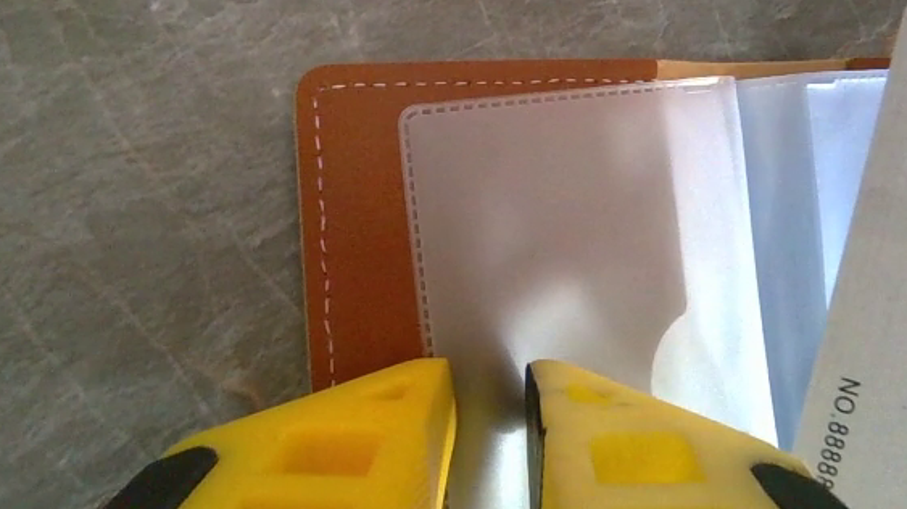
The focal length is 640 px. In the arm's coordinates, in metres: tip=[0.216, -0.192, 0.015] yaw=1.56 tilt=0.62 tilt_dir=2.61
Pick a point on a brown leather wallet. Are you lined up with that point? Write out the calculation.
Brown leather wallet: pixel (358, 273)
Where the gripper would land if lowered straight down: (467, 387)
Error right in the image ≈ -0.016 m
Error up in the image ≈ 0.019 m
Image right, in the arm's axes = (cos(yaw), sin(yaw)) = (cos(1.56), sin(1.56)) = (0.011, 1.000)
Image up, in the arm's axes = (-sin(yaw), cos(yaw)) = (-1.000, 0.011)
Move = error right × image right + error up × image up = -0.016 × (0.011, 1.000) + 0.019 × (-1.000, 0.011) = (-0.019, -0.016) m
Goal = tip + move = (0.216, -0.192) + (-0.019, -0.016) = (0.197, -0.208) m
Distance to move = √((-0.019)² + (-0.016)²) = 0.025 m
Lined up (within 0.02 m)? 0.025 ≥ 0.02, so no
